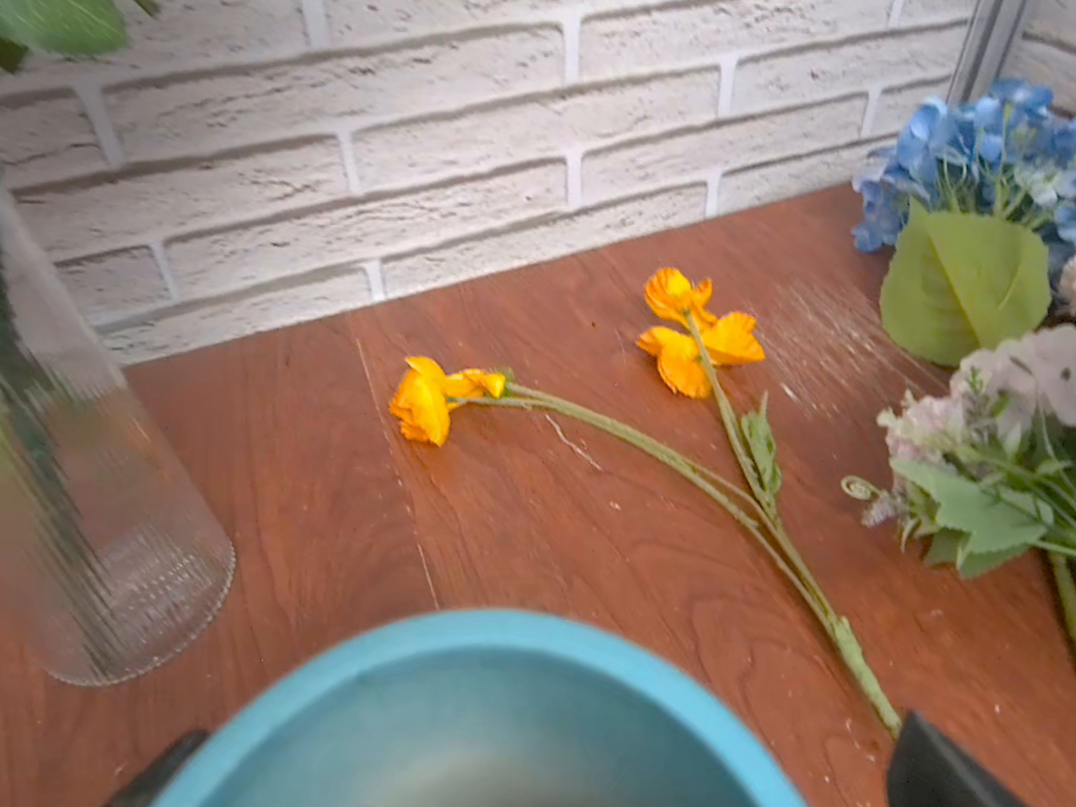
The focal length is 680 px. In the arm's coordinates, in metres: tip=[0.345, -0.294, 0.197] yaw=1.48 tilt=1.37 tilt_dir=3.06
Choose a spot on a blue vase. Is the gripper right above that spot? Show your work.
Blue vase: pixel (469, 649)
Where the gripper would land: (561, 747)
Offset right in the image: about -0.011 m
Offset up in the image: about 0.000 m
Image right, in the arm's axes = (cos(yaw), sin(yaw)) = (cos(1.48), sin(1.48)) = (0.091, 0.996)
Image up, in the arm's axes = (-sin(yaw), cos(yaw)) = (-0.996, 0.091)
Move = offset right * image right + offset up * image up = -0.011 * (0.091, 0.996) + 0.000 * (-0.996, 0.091) = (-0.001, -0.011) m
New position = tip + move = (0.345, -0.294) + (-0.001, -0.011) = (0.344, -0.305) m
Distance to move = sqrt((-0.001)^2 + (-0.011)^2) = 0.011 m
Lined up (within 0.02 m)? 0.011 < 0.02, so yes
